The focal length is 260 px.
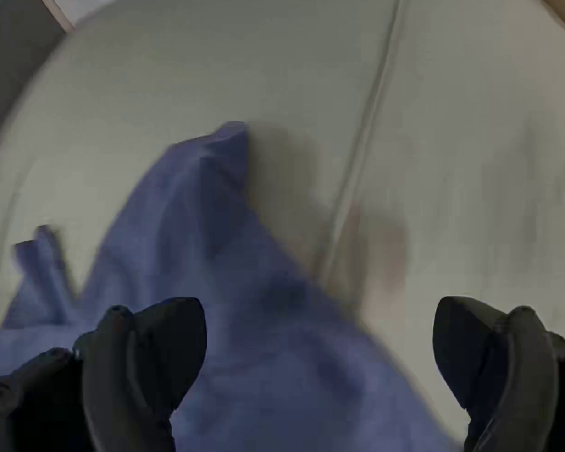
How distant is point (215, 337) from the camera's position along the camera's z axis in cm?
14.3

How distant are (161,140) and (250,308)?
0.15 meters

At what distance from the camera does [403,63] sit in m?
0.17

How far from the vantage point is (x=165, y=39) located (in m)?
0.26

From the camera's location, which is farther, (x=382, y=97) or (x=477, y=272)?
(x=382, y=97)

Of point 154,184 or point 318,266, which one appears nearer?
point 318,266

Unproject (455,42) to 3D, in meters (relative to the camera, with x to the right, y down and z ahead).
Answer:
(0.159, -0.168, 0.163)

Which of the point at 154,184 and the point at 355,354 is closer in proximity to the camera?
the point at 355,354

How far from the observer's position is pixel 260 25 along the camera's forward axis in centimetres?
21.9

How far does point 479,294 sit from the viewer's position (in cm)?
11.7

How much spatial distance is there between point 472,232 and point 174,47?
1.130 feet

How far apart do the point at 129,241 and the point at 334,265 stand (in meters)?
0.18

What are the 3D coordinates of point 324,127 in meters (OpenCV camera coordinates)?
(0.028, -0.067, 0.166)

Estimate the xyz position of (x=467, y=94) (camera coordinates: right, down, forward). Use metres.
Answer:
(0.142, -0.099, 0.148)

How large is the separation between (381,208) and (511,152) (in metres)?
0.11

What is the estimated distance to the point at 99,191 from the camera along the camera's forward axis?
0.20 metres

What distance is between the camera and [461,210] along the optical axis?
0.13 m

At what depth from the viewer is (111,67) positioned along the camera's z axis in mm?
276

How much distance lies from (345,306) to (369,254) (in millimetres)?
31

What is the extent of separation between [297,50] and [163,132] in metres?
0.14

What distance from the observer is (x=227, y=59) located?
0.21 m
